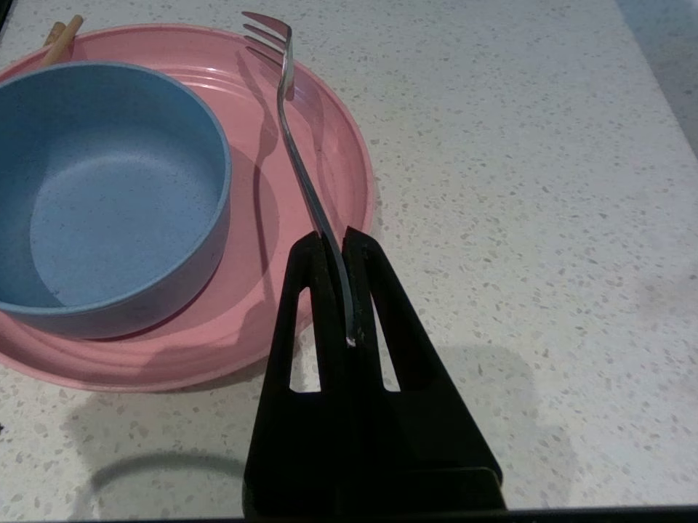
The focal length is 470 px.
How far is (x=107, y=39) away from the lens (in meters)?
0.248

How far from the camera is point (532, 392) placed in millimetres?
241

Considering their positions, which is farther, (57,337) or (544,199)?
(544,199)

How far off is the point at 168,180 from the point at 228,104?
6.5 cm

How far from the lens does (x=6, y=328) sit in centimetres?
18.6

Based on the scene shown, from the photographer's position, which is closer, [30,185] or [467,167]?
[30,185]

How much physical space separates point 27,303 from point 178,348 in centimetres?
6.8

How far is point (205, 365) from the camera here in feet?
0.637

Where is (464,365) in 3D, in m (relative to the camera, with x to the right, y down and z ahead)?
(0.057, 0.051, 0.240)

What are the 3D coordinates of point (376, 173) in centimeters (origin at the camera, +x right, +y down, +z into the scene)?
(1.6, -5.1, 28.0)

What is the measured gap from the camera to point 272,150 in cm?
26.2

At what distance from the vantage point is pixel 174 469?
19.2cm

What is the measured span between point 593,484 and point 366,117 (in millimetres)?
231

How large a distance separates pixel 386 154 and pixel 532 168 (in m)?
0.091

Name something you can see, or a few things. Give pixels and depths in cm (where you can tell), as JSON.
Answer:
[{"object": "pink plate", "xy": [187, 357], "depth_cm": 20.3}, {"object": "blue-grey bowl", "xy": [70, 196], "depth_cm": 22.2}, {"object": "slim silver utensil", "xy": [292, 144]}]

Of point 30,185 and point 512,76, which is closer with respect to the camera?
point 30,185

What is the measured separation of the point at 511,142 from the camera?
1.014 ft

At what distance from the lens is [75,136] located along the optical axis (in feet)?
0.718
